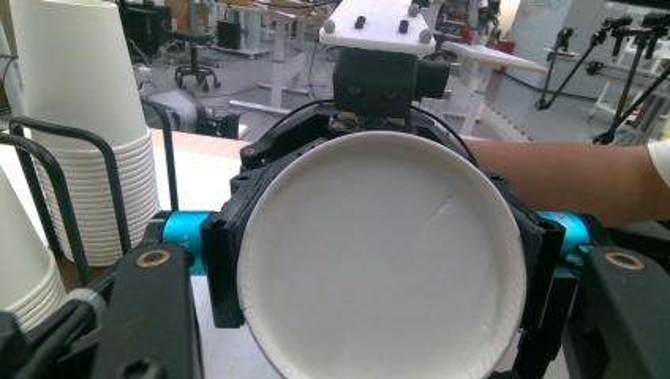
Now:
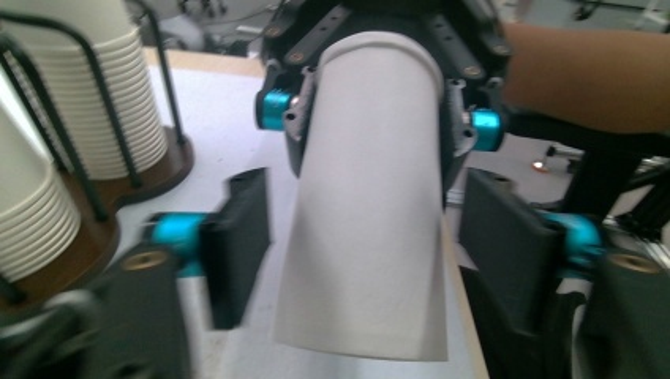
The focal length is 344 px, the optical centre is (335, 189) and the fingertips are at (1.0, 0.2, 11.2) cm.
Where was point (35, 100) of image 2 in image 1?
[49, 193]
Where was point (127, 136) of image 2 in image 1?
[128, 225]
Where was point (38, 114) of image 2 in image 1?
[46, 204]
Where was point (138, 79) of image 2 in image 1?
[146, 174]
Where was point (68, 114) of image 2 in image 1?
[77, 206]
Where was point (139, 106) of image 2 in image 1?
[144, 198]
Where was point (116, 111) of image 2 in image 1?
[123, 202]
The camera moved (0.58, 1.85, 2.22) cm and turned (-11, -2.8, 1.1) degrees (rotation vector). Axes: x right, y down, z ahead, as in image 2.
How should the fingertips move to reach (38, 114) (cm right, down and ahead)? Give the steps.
In image 1: (46, 204)
Lens distortion: small
Without the rotation = (46, 204) rotated by (11, 2.8, -1.1) degrees = (71, 144)
Disparity in x = 71 − 38 = 33 px
Pixels from centre = 71 − 335 = -264 px
Depth = (focal length × move right − pixels from centre × move ahead) / disparity = (344 × 0.58 − (-264) × 2.22) / 33 = (199.52 − (-586.08)) / 33 = 785.6 / 33 = 23.8 cm
Right of the camera ≈ -20.7 cm
Down from the camera ≈ -5.3 cm
From the fingertips = (right, down, depth) − fingertips = (-20.7, -5.3, 23.8) − (1.0, 0.2, 11.2) = (-21.7, -5.5, 12.6) cm
If I closed now, would that point be between the fingertips? no
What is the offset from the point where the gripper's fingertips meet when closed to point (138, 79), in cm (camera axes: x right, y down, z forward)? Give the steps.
In image 1: (146, 174)
Lens distortion: small
Without the rotation = (146, 174) rotated by (11, 2.8, -1.1) degrees = (162, 111)
Disparity in y = 111 − 79 = 32 px
Pixels from centre = 111 − 189 = -78 px
Depth = (focal length × move down − pixels from centre × move ahead) / disparity = (344 × 1.85 − (-78) × 2.22) / 32 = (636.4 − (-173.16)) / 32 = 809.56 / 32 = 25.3 cm
Right of the camera ≈ -14.6 cm
Down from the camera ≈ -8.2 cm
From the fingertips = (right, down, depth) − fingertips = (-14.6, -8.2, 25.3) − (1.0, 0.2, 11.2) = (-15.6, -8.4, 14.1) cm
If I closed now, would that point be between the fingertips? no
